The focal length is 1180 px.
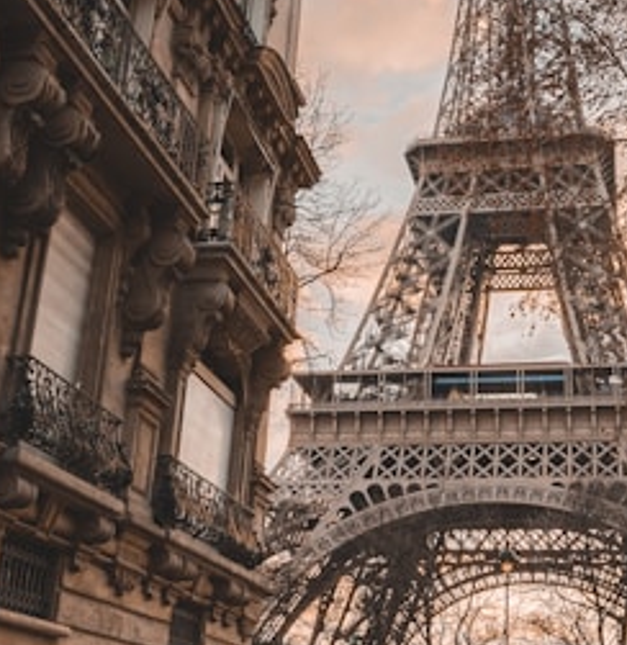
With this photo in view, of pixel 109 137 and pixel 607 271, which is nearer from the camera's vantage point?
pixel 109 137

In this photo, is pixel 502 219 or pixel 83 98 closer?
pixel 83 98

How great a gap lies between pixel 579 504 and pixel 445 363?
9767mm

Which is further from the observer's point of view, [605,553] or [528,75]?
[605,553]

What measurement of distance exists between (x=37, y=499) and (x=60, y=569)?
1262 mm

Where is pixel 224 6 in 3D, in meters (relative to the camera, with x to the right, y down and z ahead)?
(-1.27, -4.62, 17.34)

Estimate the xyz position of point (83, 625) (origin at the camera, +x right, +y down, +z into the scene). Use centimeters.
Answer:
(-245, 326, 1300)

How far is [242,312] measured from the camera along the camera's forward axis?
56.5 ft

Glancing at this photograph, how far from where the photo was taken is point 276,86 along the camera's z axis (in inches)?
785

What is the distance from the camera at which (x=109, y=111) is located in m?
12.4

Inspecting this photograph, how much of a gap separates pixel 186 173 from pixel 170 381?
2.77m

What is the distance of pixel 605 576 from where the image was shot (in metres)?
44.5

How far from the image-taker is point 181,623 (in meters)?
16.4

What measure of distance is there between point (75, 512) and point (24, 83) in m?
4.44

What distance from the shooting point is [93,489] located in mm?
12378

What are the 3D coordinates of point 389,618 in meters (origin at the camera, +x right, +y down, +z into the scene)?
(2.46, 9.42, 37.68)

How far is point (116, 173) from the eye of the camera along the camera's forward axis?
1378 cm

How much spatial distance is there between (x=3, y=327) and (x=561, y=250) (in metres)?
33.9

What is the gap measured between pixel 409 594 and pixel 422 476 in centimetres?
447

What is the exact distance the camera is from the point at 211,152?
17383 millimetres

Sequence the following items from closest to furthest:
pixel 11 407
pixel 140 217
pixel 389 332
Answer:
pixel 11 407 < pixel 140 217 < pixel 389 332

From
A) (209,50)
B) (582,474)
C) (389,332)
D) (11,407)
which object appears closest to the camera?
(11,407)

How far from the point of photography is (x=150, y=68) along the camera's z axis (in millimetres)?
14232
